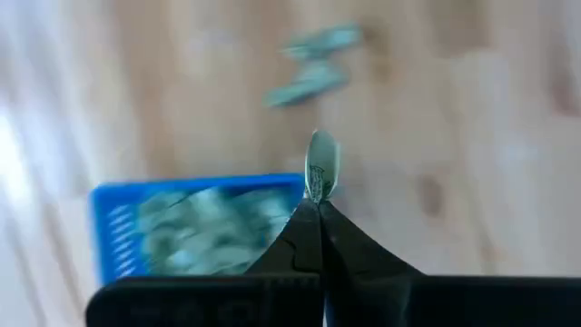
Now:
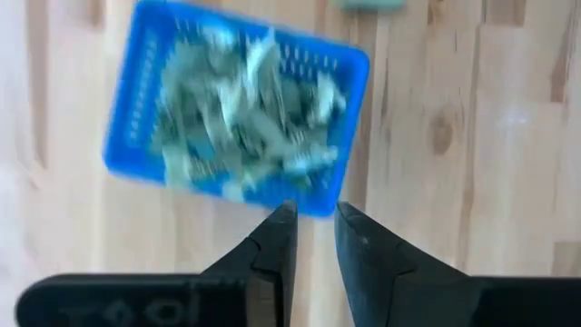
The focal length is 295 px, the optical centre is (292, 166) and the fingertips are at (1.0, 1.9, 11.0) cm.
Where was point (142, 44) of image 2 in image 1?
[108, 214]
